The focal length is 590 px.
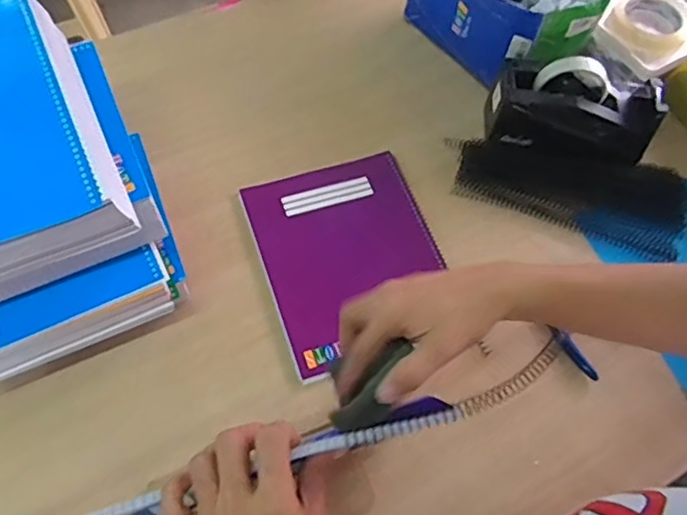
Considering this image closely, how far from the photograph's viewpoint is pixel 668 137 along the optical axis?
2.987 ft

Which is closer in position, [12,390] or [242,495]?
[242,495]

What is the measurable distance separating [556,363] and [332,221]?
1.041ft

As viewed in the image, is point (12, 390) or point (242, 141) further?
point (242, 141)

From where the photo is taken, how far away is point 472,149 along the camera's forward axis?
31.68 inches

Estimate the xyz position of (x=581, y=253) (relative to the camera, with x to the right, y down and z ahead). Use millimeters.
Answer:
(305, -5, 757)

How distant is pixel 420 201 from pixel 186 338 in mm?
346

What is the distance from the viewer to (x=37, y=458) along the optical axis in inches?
23.42

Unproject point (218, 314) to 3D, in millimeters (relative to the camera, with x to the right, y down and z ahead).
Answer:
(-143, 65, 672)

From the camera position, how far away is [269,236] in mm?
731

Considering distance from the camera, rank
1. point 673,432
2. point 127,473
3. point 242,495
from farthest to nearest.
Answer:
point 673,432
point 127,473
point 242,495

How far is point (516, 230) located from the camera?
0.766 m

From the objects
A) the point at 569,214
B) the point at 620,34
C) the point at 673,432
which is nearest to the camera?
the point at 673,432

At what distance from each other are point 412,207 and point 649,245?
0.307m

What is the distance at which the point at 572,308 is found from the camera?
1.434 feet

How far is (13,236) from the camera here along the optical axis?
0.455m

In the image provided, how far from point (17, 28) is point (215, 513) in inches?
18.12

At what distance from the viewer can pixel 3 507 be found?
22.34 inches

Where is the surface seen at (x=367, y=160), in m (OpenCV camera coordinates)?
(0.032, -0.132, 0.797)

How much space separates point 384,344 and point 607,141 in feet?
1.726

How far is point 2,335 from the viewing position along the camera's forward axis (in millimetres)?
530

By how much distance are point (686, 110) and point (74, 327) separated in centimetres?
84.0

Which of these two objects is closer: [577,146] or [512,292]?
[512,292]
